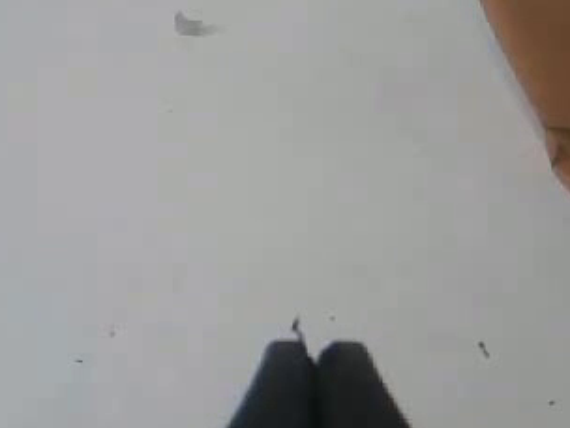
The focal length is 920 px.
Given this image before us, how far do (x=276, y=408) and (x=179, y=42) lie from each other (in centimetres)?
44.3

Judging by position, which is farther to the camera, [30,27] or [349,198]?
[30,27]

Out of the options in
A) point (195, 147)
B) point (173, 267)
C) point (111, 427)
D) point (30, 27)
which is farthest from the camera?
point (30, 27)

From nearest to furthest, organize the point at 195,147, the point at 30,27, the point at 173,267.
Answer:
the point at 173,267, the point at 195,147, the point at 30,27

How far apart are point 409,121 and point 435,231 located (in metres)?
0.083

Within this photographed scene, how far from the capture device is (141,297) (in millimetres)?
368

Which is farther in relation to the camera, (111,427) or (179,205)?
(179,205)

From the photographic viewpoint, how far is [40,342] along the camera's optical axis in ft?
1.163

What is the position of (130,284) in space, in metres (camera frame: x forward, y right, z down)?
(0.375, -0.062, 0.028)

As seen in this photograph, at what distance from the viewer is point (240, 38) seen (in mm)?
521

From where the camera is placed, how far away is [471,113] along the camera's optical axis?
0.455m

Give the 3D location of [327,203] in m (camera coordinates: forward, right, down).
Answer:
(0.407, 0.019, -0.005)

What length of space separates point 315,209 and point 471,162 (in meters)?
0.079

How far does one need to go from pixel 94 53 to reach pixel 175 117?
0.273ft

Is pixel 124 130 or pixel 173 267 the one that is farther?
pixel 124 130

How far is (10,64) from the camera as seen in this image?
1.678 feet

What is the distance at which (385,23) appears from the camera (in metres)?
0.527

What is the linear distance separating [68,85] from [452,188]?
0.215m

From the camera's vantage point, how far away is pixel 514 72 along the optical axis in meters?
0.443

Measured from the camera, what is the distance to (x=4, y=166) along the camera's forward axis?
0.441 m

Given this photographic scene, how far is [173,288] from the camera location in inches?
14.65

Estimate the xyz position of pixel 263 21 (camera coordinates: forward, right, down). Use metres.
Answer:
(0.535, -0.013, -0.113)

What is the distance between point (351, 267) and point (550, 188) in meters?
0.103
